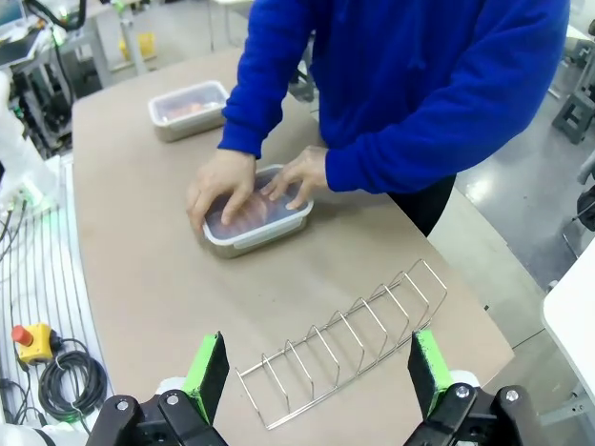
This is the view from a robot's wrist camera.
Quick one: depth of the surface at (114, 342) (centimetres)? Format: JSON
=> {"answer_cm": 48.2}
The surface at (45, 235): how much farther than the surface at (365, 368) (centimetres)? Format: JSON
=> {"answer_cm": 29.2}
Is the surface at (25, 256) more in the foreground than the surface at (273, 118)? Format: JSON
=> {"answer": false}
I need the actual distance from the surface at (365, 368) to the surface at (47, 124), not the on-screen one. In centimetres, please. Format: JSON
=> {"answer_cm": 260.8}
